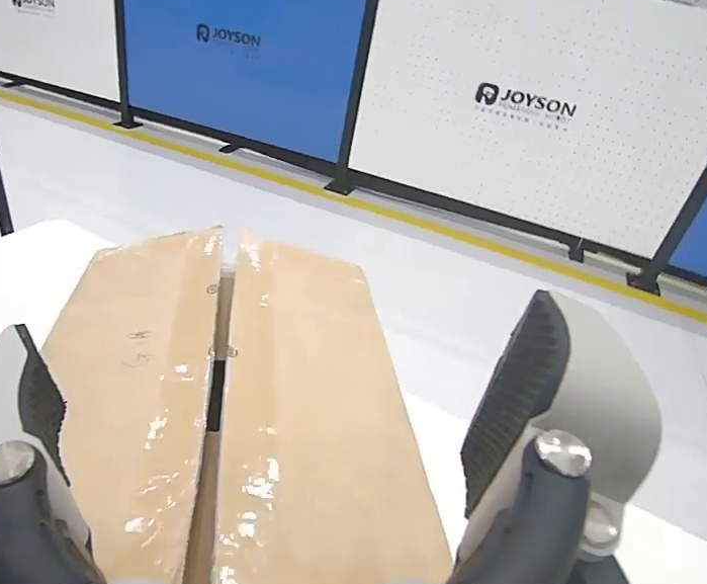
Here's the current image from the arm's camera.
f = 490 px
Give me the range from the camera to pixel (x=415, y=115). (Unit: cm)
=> about 231.2 cm
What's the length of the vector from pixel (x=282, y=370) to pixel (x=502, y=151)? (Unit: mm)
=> about 2174 mm
